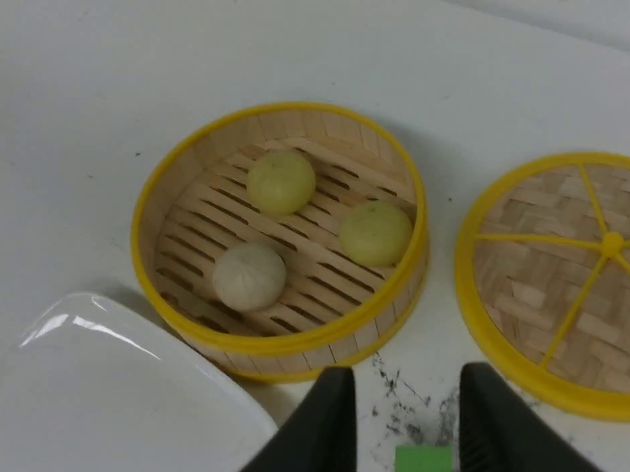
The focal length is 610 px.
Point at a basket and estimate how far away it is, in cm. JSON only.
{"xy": [186, 237], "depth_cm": 49.0}
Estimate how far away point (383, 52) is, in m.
0.640
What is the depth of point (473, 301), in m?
0.448
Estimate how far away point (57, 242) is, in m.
0.539
